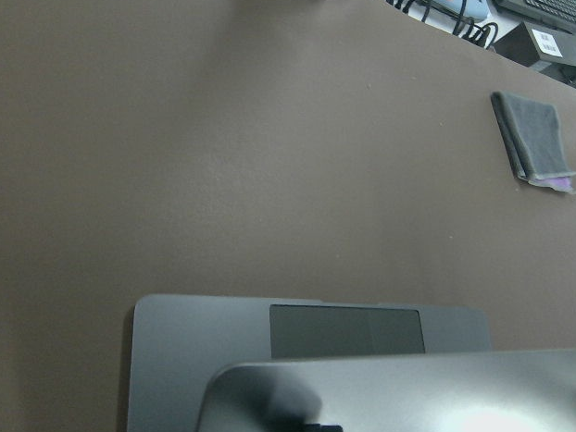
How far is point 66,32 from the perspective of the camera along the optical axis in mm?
285

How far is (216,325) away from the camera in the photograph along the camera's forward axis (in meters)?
0.263

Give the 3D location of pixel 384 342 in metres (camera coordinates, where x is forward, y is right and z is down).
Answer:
(0.322, 0.072, 0.095)

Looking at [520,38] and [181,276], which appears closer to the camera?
[181,276]

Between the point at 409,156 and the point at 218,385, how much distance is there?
0.322 metres

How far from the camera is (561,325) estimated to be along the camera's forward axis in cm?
46.1

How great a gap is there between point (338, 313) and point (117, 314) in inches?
5.88

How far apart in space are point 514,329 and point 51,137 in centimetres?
42.6

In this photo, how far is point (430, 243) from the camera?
0.397m

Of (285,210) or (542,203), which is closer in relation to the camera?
(285,210)

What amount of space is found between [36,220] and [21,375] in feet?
0.267

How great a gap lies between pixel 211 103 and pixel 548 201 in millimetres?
441

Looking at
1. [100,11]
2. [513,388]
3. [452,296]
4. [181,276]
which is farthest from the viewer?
[452,296]

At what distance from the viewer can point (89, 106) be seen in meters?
0.276

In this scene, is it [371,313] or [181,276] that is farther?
[371,313]

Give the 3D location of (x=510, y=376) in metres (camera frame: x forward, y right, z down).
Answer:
(0.204, 0.107, 0.077)

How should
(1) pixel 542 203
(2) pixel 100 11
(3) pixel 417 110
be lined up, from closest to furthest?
(2) pixel 100 11, (3) pixel 417 110, (1) pixel 542 203

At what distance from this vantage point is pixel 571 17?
0.999 meters

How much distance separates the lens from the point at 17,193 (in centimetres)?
23.9

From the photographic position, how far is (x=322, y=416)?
17.4 centimetres

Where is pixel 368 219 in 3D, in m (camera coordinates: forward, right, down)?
(0.368, 0.068, 0.003)

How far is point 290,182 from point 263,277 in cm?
8.2

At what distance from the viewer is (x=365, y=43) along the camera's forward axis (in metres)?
0.448
